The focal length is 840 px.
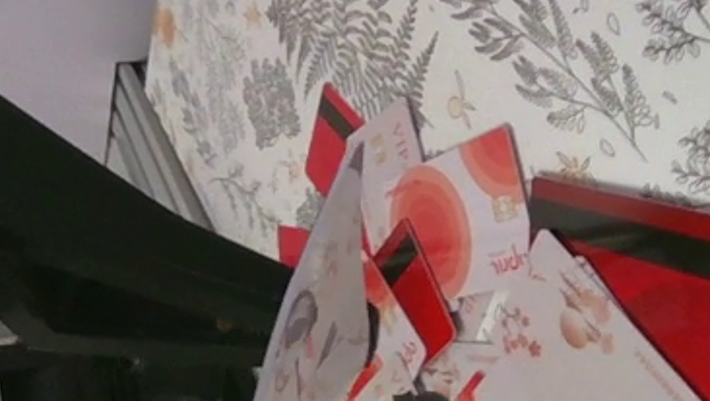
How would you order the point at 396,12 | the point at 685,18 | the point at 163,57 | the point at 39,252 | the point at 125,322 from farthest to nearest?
the point at 163,57, the point at 396,12, the point at 685,18, the point at 125,322, the point at 39,252

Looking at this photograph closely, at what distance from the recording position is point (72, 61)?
0.70 m

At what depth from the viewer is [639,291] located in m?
0.25

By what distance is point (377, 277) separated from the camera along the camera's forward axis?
0.37 meters

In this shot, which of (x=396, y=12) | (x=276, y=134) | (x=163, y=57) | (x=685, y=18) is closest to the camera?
(x=685, y=18)

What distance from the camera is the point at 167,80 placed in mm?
612

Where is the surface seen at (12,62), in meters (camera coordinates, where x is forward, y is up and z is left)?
(0.674, 0.115, 0.289)

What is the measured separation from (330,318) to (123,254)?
3.0cm

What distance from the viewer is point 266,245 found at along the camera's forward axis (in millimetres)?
483

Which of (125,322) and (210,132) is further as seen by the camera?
(210,132)

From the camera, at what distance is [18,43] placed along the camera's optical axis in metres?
0.66

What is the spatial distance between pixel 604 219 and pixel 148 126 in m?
0.48

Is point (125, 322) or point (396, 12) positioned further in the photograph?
point (396, 12)

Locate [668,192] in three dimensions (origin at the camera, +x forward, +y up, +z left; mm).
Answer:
(240, 3, -87)

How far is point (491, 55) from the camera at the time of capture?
297mm

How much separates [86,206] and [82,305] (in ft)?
0.12

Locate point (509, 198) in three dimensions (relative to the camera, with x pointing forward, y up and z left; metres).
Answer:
(0.294, 0.001, -0.052)

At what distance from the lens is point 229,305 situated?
0.12 metres

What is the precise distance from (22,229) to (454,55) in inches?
8.97

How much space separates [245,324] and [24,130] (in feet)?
0.14

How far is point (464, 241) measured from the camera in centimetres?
31.7

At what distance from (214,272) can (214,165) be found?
1.416ft

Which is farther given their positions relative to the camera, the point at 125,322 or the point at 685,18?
the point at 685,18
